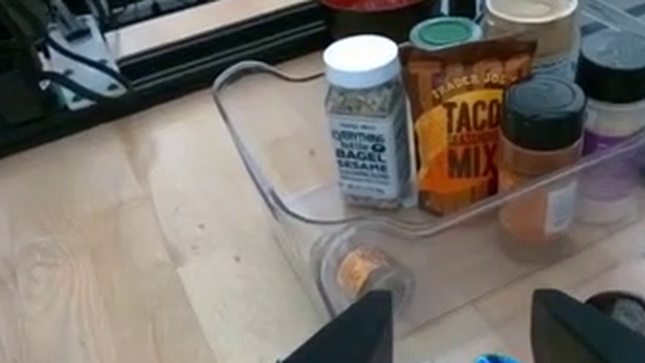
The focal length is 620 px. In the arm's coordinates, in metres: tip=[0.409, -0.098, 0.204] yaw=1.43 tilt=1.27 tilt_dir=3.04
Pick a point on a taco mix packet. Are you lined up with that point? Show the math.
Taco mix packet: at (459, 118)
Going straight down, the gripper lands: below the picture
Error right in the picture ≈ 0.011 m
Error up in the picture ≈ 0.243 m
Picture right, in the arm's axes = (cos(yaw), sin(yaw)) = (cos(1.43), sin(1.43)) = (0.140, 0.990)
Picture up, in the arm's axes = (-sin(yaw), cos(yaw)) = (-0.990, 0.140)
Move = error right × picture right + error up × picture up = 0.011 × (0.140, 0.990) + 0.243 × (-0.990, 0.140) = (-0.239, 0.045) m
New position = tip + move = (0.409, -0.098) + (-0.239, 0.045) = (0.170, -0.053) m
Length of the move = √((-0.239)² + 0.045²) = 0.243 m
Lined up (within 0.02 m)? 0.243 ≥ 0.02, so no
